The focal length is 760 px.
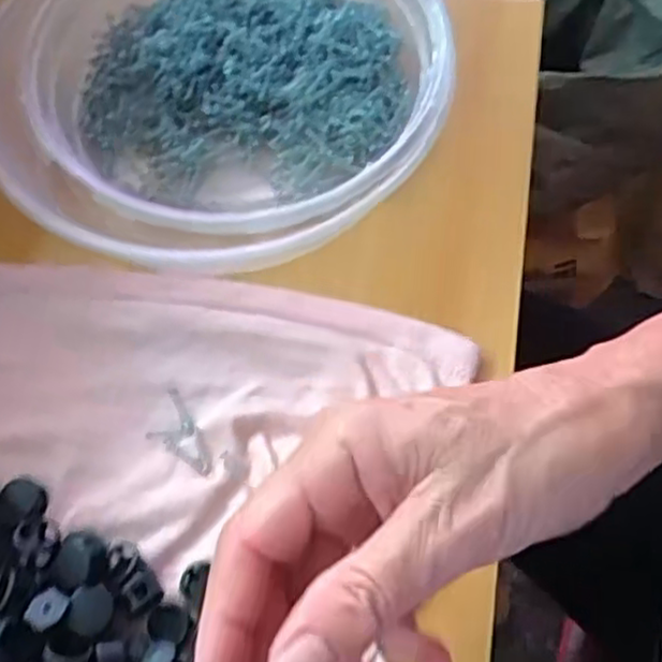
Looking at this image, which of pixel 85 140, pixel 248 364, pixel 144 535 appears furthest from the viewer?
pixel 85 140

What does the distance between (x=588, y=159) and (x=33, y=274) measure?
20.89 inches

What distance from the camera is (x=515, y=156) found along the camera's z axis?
0.55 metres

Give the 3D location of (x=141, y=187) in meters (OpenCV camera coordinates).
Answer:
(-0.094, -0.071, 0.368)

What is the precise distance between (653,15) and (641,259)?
285 millimetres

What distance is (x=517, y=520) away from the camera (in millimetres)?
208

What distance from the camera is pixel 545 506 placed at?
0.21 metres

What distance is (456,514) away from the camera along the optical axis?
20.2 centimetres

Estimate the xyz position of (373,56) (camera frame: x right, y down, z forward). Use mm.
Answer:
(22, -139, 379)

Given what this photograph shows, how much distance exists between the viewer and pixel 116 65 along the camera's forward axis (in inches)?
14.99

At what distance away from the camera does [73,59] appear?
15.08 inches

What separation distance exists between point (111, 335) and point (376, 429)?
16.5cm

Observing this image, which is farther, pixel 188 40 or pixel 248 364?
pixel 188 40

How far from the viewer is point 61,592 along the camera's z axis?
26.8 cm

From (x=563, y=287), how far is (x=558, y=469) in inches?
28.36

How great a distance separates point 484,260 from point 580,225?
244 mm

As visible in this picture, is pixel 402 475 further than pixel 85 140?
No

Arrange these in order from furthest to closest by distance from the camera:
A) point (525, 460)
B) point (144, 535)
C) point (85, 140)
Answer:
point (85, 140)
point (144, 535)
point (525, 460)

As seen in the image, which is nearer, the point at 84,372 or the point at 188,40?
the point at 84,372

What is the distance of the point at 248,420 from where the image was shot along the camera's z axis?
31.3 cm

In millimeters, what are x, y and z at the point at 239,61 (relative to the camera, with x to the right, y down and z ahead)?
(-46, -137, 378)

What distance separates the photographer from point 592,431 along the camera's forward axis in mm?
212

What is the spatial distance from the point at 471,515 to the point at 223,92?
25.8cm
